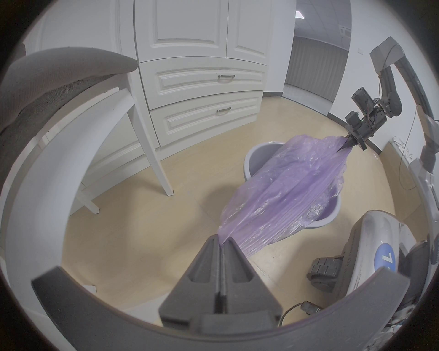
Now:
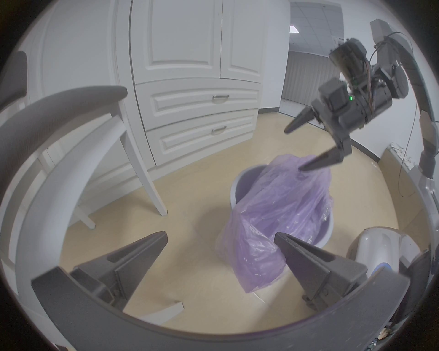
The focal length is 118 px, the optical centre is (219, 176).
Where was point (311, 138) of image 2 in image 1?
[314, 124]
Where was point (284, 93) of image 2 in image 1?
[288, 78]
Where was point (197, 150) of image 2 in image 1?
[201, 131]
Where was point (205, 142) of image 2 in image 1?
[209, 122]
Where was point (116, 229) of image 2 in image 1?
[121, 212]
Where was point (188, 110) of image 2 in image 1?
[194, 89]
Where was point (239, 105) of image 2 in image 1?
[244, 86]
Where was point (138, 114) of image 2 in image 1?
[142, 92]
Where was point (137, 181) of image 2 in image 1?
[144, 161]
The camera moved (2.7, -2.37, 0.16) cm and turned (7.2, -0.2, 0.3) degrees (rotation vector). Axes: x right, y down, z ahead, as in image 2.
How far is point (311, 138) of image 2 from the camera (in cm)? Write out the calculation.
Same point in image 1: (314, 124)
Lens distortion: too large to triangulate
Depth ≈ 113.7 cm
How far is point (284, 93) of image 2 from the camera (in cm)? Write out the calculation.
Same point in image 1: (288, 78)
Lens distortion: too large to triangulate
Depth ≈ 474.3 cm
